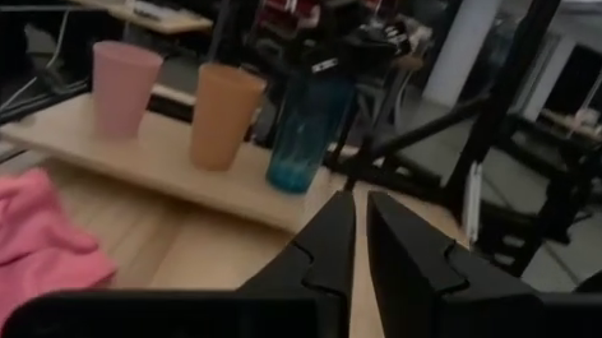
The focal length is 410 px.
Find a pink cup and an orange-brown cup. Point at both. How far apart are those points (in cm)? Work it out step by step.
Pink cup: at (126, 64), depth ≈ 49.7 cm
Orange-brown cup: at (231, 88), depth ≈ 49.7 cm
Difference across the image ≈ 13.0 cm
Depth difference = 49.7 − 49.7 = 0.0 cm
Distance = √(difference across the image² + depth difference²) = √(13.0² + 0.0²) = 13.0 cm
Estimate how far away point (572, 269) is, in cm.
301.3
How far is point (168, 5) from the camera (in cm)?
227.5
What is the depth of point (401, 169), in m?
0.917
